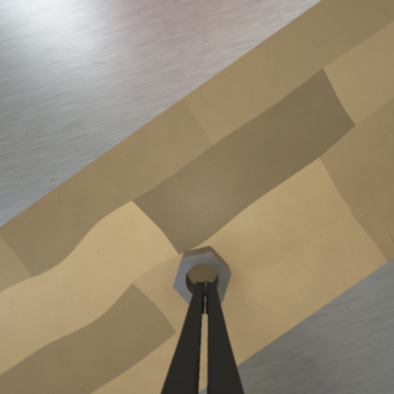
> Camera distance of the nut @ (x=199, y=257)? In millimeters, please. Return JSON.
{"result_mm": 174}
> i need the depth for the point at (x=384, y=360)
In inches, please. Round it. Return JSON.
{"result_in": 7}
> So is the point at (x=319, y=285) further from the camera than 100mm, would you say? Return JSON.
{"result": true}
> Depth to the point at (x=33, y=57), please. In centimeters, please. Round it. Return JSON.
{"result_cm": 20}
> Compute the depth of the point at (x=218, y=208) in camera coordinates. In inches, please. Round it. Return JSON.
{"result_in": 8}
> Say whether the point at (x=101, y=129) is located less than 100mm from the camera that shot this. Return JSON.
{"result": false}
